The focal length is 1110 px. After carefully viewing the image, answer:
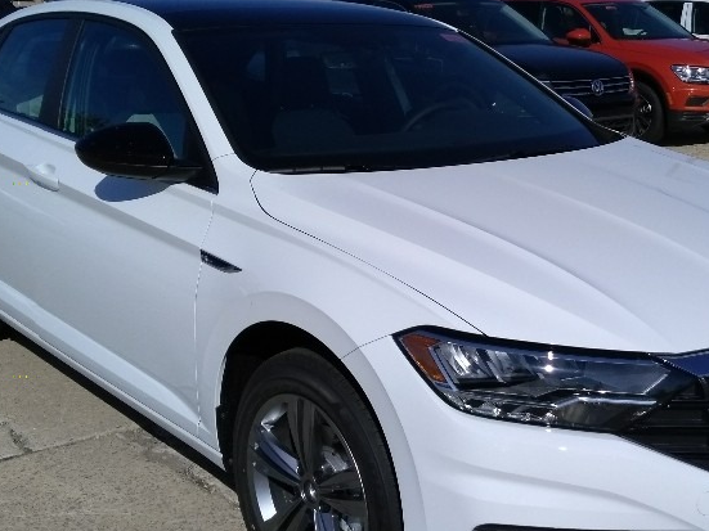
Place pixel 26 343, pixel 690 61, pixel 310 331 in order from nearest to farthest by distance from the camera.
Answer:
pixel 310 331 → pixel 26 343 → pixel 690 61

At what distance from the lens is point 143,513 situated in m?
3.72

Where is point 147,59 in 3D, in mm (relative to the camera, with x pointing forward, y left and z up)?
(3881, 720, 718)

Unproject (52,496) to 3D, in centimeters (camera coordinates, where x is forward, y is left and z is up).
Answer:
(385, 102, -78)

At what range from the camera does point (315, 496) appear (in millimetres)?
2995

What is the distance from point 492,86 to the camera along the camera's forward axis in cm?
433

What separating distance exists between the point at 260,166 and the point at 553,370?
1.22 metres

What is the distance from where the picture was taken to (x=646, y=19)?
44.3 feet

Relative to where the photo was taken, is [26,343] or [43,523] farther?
[26,343]

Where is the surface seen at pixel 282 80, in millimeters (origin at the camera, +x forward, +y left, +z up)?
(3768, 244, 630)

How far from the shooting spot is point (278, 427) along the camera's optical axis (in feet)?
10.2

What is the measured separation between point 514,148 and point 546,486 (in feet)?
5.27

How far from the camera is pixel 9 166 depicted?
4440 millimetres

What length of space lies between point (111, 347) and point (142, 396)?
0.25 meters

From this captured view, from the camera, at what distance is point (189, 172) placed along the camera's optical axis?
340cm

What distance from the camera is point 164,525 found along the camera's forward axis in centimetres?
364

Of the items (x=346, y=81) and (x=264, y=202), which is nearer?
(x=264, y=202)

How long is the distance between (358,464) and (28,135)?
2.31m

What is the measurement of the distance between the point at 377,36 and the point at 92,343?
1.57 m

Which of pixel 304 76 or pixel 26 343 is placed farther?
pixel 26 343

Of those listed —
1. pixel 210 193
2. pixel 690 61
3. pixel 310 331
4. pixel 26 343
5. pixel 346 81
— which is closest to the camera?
pixel 310 331

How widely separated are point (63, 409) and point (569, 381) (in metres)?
2.74

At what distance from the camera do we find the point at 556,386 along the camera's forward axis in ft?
8.20
